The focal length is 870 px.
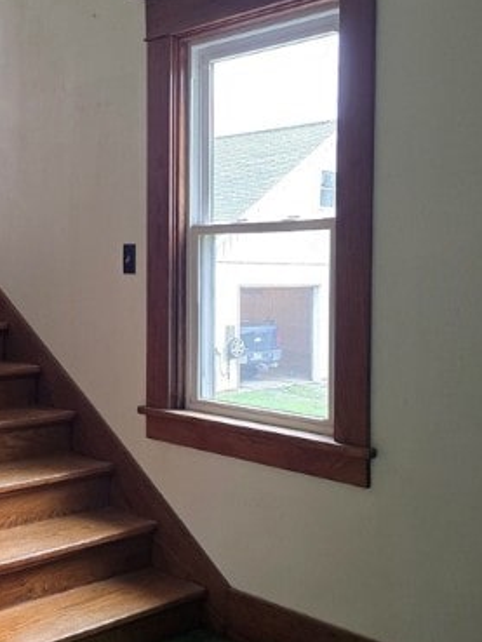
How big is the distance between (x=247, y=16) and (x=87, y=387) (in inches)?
58.1

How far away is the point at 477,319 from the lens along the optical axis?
2201 mm

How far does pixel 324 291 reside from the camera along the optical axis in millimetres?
2608

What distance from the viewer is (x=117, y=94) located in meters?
3.10

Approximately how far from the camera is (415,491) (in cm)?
235

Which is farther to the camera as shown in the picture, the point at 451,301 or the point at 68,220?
the point at 68,220

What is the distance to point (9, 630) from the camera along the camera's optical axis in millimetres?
2463

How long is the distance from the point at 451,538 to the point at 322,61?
1395mm

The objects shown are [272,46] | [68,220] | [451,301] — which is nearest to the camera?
[451,301]

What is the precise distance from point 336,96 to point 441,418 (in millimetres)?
955

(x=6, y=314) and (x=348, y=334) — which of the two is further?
(x=6, y=314)

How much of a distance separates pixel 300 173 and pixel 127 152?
0.73 meters

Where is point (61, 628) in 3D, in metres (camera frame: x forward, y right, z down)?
(2.50, -0.52, 0.89)

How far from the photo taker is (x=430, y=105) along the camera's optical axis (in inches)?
89.2

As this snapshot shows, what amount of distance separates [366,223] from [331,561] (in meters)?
0.97

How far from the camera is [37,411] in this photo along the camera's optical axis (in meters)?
3.34

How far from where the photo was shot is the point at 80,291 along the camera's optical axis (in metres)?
3.30

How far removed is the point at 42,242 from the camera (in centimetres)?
345

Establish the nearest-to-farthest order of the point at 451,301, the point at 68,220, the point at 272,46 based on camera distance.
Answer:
the point at 451,301
the point at 272,46
the point at 68,220

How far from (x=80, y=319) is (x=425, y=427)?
150 centimetres

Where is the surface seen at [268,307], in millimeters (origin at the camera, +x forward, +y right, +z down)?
(2772, 85, -46)

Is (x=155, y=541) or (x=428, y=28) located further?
(x=155, y=541)

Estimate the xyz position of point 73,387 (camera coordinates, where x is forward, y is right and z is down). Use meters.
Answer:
(3.34, -0.65, 0.26)
